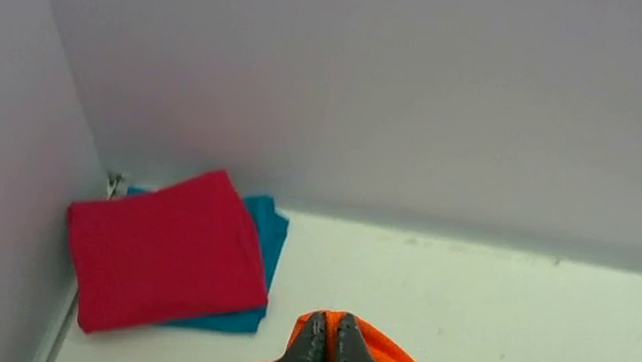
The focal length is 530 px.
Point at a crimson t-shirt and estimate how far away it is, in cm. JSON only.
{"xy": [164, 247], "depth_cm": 67.2}
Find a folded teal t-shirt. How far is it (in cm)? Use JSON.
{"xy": [267, 236], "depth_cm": 75.0}
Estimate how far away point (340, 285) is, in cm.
74.0
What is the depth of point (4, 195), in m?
0.553
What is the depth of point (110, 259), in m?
0.648
